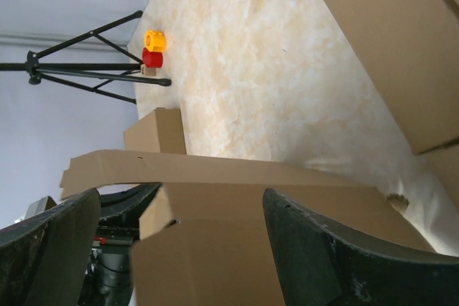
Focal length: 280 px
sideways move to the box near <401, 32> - 6.5 inches to the right
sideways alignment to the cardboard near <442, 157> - 7.0 inches to the right
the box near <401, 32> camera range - 8.0 inches
